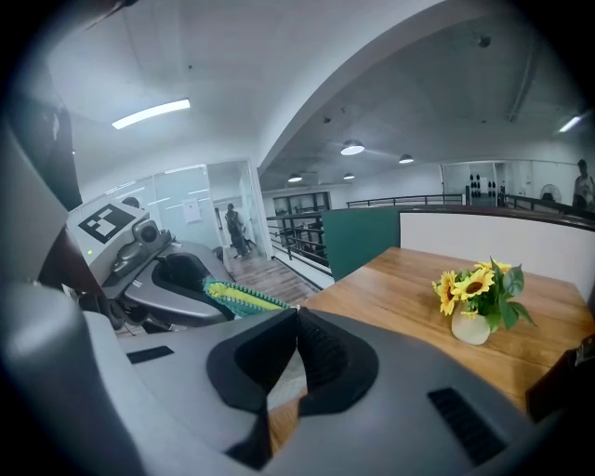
**In this photo, does the surface at <316, 206> lie less than 8 m from the point the shot was taken from?**
yes

**In this photo, does the surface at <190, 280> lie less than 0.06 m from the point the shot was taken from?**
no

**In this photo, does the surface at <297, 112> lie less than 0.68 m from the point the shot was taken from?**
no

**In this photo, does the surface at <239, 168> lie less than 2 m from the point the shot was taken from?**
no

**In this photo, does the surface at <419, 275> lie less than 0.8 m from the point the shot was taken from?**
yes

